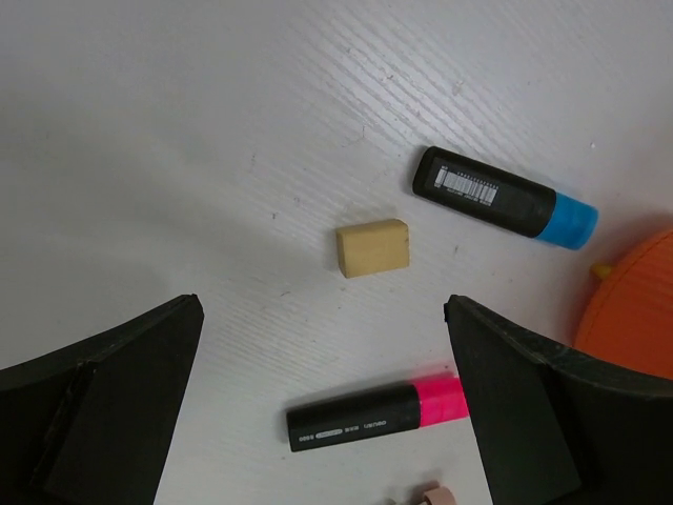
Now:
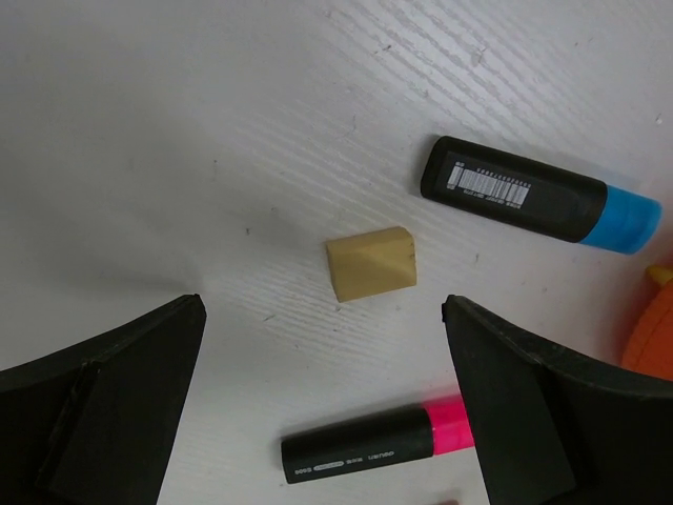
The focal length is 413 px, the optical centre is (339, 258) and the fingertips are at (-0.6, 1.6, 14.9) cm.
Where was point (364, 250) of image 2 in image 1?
[368, 236]
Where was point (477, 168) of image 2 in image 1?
[458, 172]
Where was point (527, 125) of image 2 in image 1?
[494, 142]
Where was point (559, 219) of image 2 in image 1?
[520, 216]
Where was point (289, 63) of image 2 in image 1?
[316, 84]
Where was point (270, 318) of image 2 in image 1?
[286, 293]
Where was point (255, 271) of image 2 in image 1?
[276, 252]
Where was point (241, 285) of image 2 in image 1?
[264, 263]
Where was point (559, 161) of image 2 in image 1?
[519, 171]
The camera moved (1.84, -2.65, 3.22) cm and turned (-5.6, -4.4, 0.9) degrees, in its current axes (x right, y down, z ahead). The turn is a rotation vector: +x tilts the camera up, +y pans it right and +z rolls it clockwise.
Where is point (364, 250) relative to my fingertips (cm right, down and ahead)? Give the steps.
Same point in image 1: (368, 236)
Lens distortion: small
Without the rotation = (368, 236) rotated by (5.6, 4.4, -0.9) degrees = (400, 194)
Parallax in y = 194 - 250 = -56 px
Pixels from centre = 194 - 258 = -64 px
Depth = (focal length * move down - pixels from centre * move ahead) / parallax = (413 * (-2.65) - (-64) * 3.22) / (-56) = (-1094.45 - (-206.08)) / (-56) = -888.37 / (-56) = 15.9 cm
Right of the camera = (x - centre x) * depth / focal length = (364 - 339) * 15.9 / 413 = 1.0 cm
Down from the camera = (y - centre y) * depth / focal length = (250 - 258) * 15.9 / 413 = -0.3 cm
From the fingertips = (right, down, depth) - fingertips = (1.0, -0.3, 15.9) - (-0.6, 1.6, 14.9) = (1.6, -1.9, 1.0) cm
Would the fingertips close on that exact spot? no
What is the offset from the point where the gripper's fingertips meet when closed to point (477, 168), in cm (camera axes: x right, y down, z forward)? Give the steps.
Same point in image 1: (458, 172)
Lens distortion: small
Without the rotation = (458, 172) rotated by (5.6, 4.4, -0.9) degrees = (495, 124)
Parallax in y = 124 - 168 = -44 px
Pixels from centre = 124 - 258 = -134 px
Depth = (focal length * move down - pixels from centre * move ahead) / parallax = (413 * (-2.65) - (-134) * 3.22) / (-44) = (-1094.45 - (-431.48)) / (-44) = -662.97 / (-44) = 15.1 cm
Right of the camera = (x - centre x) * depth / focal length = (477 - 339) * 15.1 / 413 = 5.0 cm
Down from the camera = (y - centre y) * depth / focal length = (168 - 258) * 15.1 / 413 = -3.3 cm
From the fingertips = (right, down, depth) - fingertips = (5.0, -3.3, 15.1) - (-0.6, 1.6, 14.9) = (5.6, -4.9, 0.2) cm
Would the fingertips close on that exact spot? no
